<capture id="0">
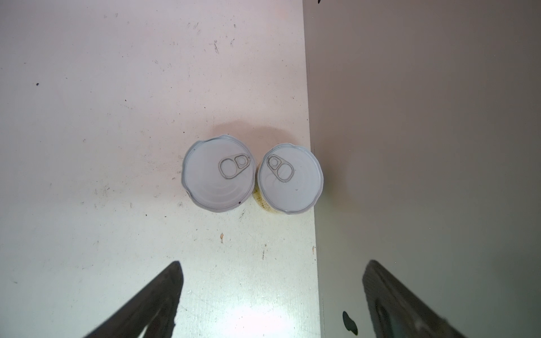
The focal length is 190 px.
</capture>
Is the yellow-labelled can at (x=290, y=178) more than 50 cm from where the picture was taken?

no

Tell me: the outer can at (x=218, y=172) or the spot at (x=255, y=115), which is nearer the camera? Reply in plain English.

The outer can at (x=218, y=172) is closer to the camera.

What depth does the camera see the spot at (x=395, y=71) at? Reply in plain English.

The camera is 14.6 cm from the spot at (x=395, y=71).

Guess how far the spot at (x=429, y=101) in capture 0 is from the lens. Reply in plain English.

Its depth is about 12.0 cm.

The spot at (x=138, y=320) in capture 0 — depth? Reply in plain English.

Depth: 6.7 cm.

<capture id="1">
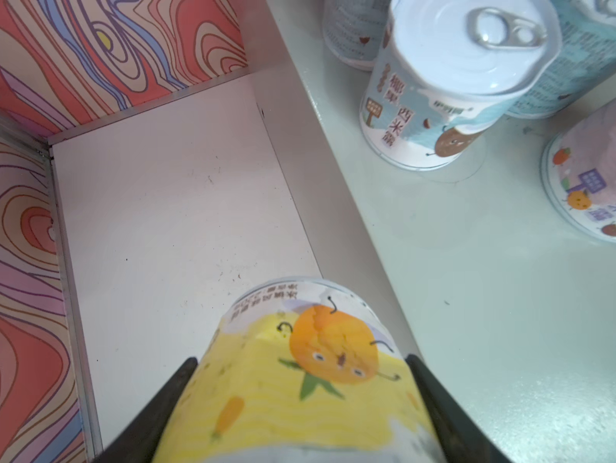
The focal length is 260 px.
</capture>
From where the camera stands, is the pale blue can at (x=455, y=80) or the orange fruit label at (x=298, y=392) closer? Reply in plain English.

The orange fruit label, I think.

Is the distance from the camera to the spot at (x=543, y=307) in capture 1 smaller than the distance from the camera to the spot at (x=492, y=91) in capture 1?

no

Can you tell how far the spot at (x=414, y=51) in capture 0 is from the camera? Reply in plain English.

The spot at (x=414, y=51) in capture 0 sits about 13.2 cm away.

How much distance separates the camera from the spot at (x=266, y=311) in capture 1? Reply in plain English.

7.8 cm.

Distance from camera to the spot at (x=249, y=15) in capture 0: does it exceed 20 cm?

yes

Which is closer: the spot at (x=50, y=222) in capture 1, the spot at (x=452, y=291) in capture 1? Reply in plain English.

The spot at (x=452, y=291) in capture 1, it seems.

